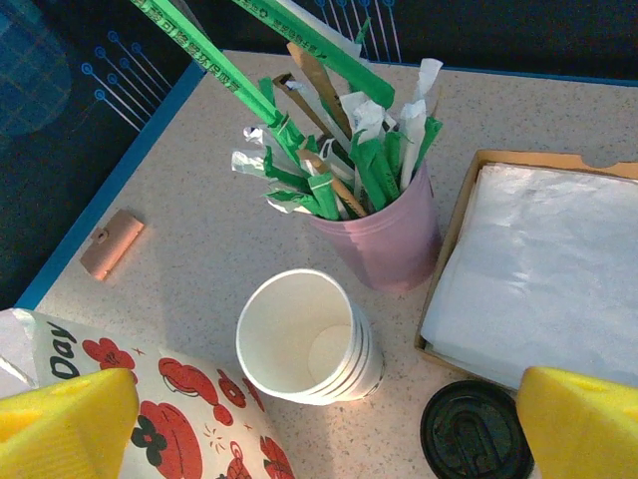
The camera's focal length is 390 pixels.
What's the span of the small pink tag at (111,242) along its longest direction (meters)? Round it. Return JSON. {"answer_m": 0.11}
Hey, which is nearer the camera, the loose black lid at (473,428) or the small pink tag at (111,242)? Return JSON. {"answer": "loose black lid"}
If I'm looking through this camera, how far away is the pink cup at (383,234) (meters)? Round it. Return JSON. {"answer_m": 0.31}
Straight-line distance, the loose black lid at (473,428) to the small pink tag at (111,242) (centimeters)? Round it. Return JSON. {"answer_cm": 55}
